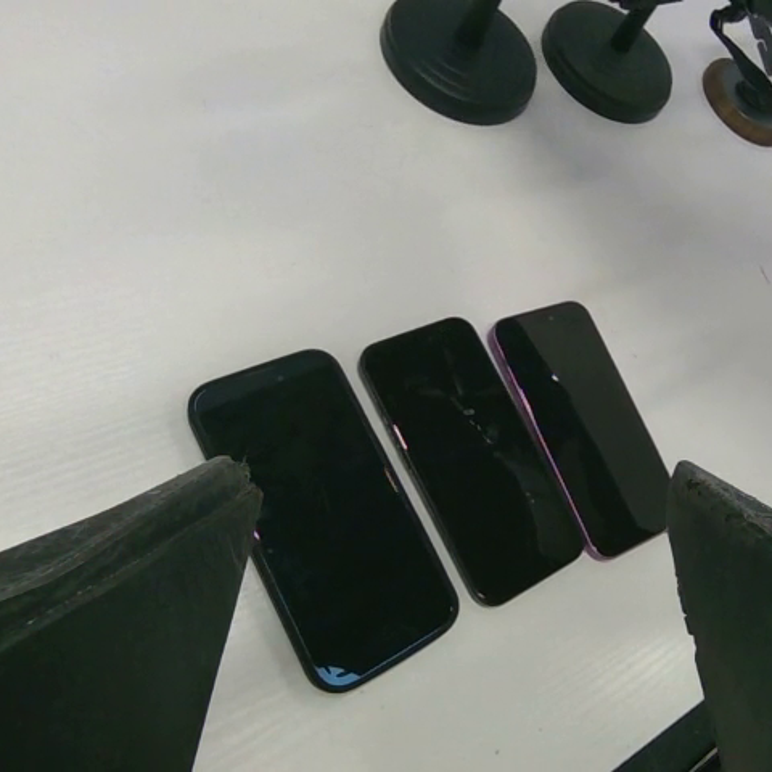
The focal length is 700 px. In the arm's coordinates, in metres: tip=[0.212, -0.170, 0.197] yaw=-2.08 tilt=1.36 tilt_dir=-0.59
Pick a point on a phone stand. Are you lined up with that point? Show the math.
Phone stand: pixel (457, 49)
Spot straight below the gripper: (310, 601)
Gap right in the picture ≈ 0.053 m
Gap up in the picture ≈ 0.365 m
Picture right, in the arm's axes = (cos(yaw), sin(yaw)) = (cos(-2.08), sin(-2.08)) = (-0.487, -0.873)
Picture up, in the arm's axes = (-sin(yaw), cos(yaw)) = (0.873, -0.487)
Move = gap right × picture right + gap up × picture up = 0.053 × (-0.487, -0.873) + 0.365 × (0.873, -0.487) = (0.293, -0.224) m
New position = tip + move = (0.212, -0.170) + (0.293, -0.224) = (0.505, -0.394) m
Length of the move = √(0.293² + (-0.224)²) = 0.369 m
Lined up (within 0.02 m)? 0.369 ≥ 0.02, so no
